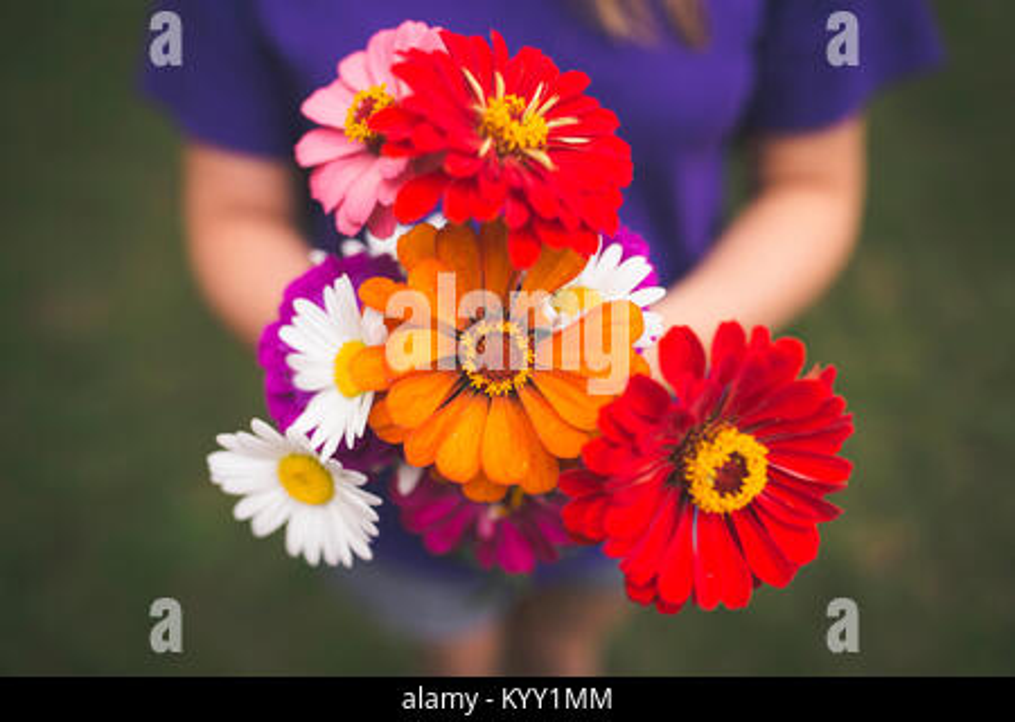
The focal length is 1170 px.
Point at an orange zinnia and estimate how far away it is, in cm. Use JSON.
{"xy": [488, 362], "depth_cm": 36.8}
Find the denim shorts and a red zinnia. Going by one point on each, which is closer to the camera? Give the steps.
Denim shorts: at (454, 583), depth ≈ 69.5 cm
Red zinnia: at (713, 470), depth ≈ 36.3 cm
Compare the depths: 36.3 < 69.5
Closer: red zinnia
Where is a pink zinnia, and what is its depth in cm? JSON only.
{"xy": [352, 136], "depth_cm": 37.5}
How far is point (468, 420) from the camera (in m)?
0.37
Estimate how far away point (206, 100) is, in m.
0.59
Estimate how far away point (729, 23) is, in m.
0.57
